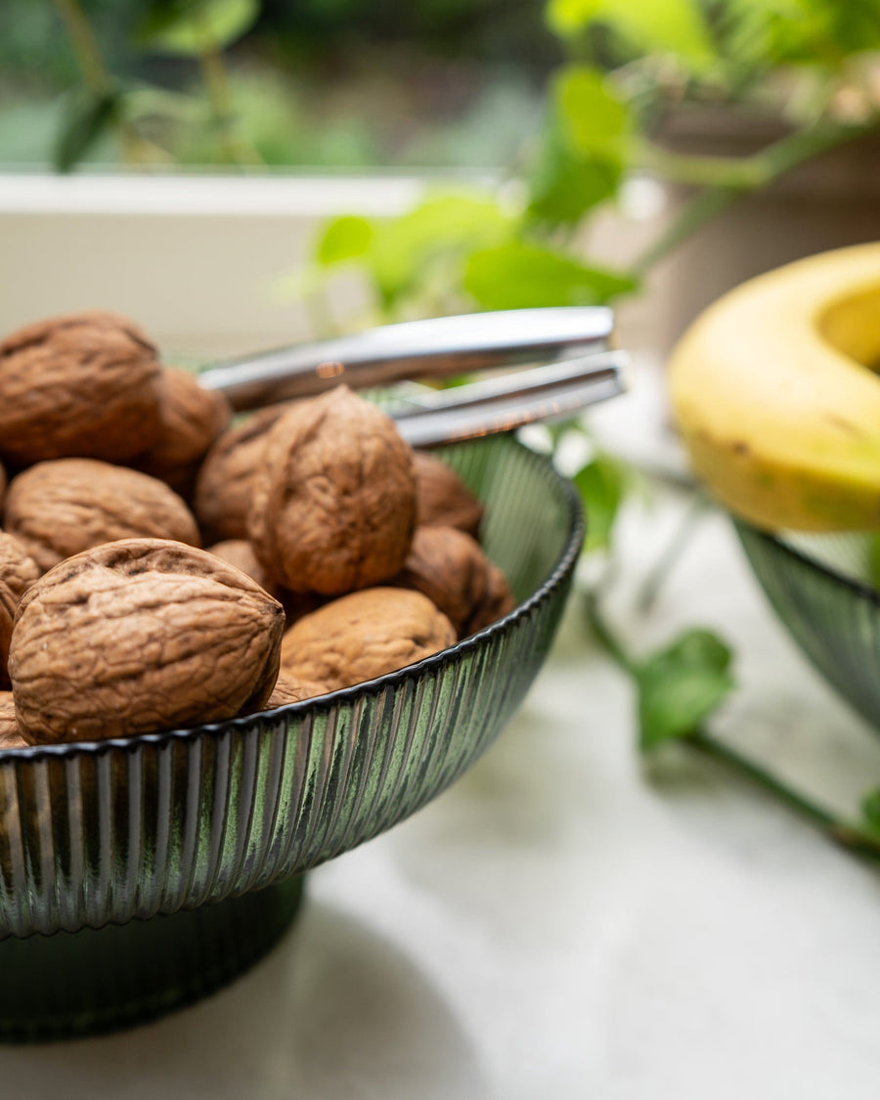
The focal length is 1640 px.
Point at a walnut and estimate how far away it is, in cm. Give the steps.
Location: (141, 642)
Endpoints: (9, 665), (282, 621)
Size in pixels = √((282 - 9)² + (665 - 621)²) = 277 px
Actual size ≈ 4.4 cm
Distance from the camera = focal length × actual size / size in pixels = 1640 × 4.4 / 277 = 26.1 cm
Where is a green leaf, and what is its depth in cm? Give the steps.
Location: (537, 279)
Endpoints: (464, 272), (634, 287)
Size in pixels = √((634 - 464)² + (287 - 272)²) = 171 px
Actual size ≈ 4.6 cm
Distance from the camera = focal length × actual size / size in pixels = 1640 × 4.6 / 171 = 44.1 cm
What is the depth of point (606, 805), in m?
0.38
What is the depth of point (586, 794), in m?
0.39
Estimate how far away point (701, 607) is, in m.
0.48
